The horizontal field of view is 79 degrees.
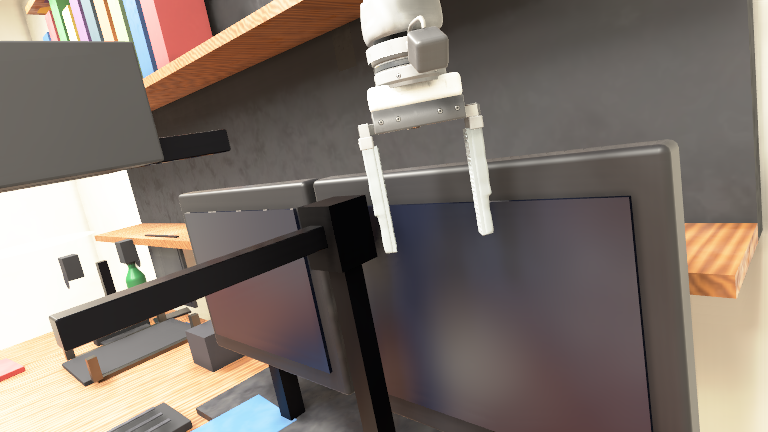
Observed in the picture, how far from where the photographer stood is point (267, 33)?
96.1 cm

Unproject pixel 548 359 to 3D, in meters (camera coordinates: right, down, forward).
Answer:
(0.170, 0.148, 0.481)

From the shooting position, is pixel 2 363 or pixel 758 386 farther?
pixel 2 363

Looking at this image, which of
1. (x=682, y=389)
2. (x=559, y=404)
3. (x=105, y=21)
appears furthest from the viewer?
(x=105, y=21)

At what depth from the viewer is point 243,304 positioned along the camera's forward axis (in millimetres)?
921

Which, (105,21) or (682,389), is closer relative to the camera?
(682,389)

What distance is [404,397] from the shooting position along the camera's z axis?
2.152ft

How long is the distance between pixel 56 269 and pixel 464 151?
3.000 m

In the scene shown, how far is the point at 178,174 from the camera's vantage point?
1.766 meters

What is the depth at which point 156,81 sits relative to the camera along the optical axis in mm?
1240

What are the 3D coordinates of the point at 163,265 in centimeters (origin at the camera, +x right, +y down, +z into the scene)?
(-76.5, 17.2, 162.0)

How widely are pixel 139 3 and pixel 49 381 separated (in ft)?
3.728

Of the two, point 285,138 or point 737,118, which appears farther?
point 285,138

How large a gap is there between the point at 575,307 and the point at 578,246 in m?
0.062

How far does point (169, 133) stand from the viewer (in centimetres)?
172.8

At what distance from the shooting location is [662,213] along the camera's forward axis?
14.98 inches

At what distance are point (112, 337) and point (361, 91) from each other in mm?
1315

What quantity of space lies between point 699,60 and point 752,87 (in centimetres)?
7.0

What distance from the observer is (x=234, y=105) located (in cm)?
138.2

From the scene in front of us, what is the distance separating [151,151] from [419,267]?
329 millimetres

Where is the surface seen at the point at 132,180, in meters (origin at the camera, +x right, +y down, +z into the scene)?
(-1.137, -0.161, 2.111)

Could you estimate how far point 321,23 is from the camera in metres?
0.963

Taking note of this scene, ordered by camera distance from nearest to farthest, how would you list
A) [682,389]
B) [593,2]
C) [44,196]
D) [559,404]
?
[682,389]
[559,404]
[593,2]
[44,196]
